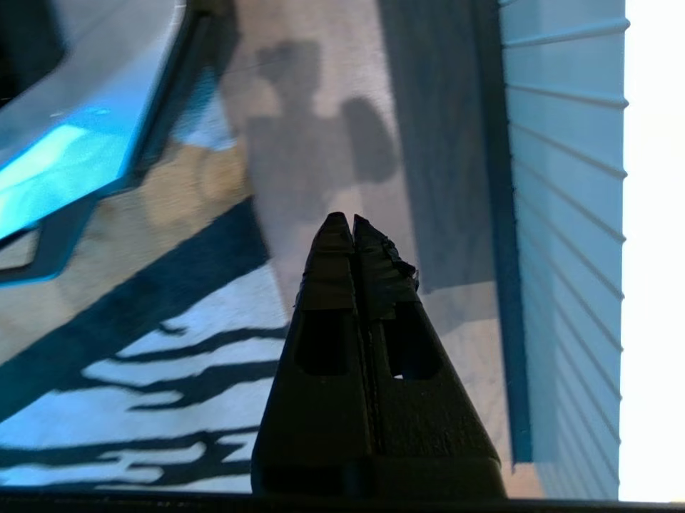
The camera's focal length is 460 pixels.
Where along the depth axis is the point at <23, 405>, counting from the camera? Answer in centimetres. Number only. 76.3
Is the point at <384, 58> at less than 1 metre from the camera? yes
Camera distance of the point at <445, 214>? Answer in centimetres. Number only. 58.1
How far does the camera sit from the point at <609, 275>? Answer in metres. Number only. 0.170
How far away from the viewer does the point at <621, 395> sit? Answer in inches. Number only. 7.0
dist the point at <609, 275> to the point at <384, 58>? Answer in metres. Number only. 0.419
